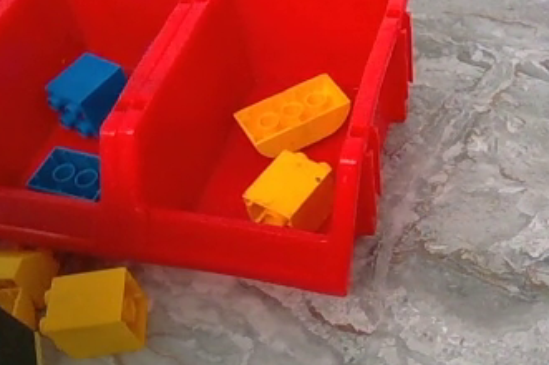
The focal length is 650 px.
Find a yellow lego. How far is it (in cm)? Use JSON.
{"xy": [306, 113], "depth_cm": 38.9}
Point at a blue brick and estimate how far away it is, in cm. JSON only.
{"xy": [70, 171], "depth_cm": 37.9}
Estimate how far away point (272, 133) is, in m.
0.381
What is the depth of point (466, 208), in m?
0.369
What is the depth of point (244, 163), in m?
0.397
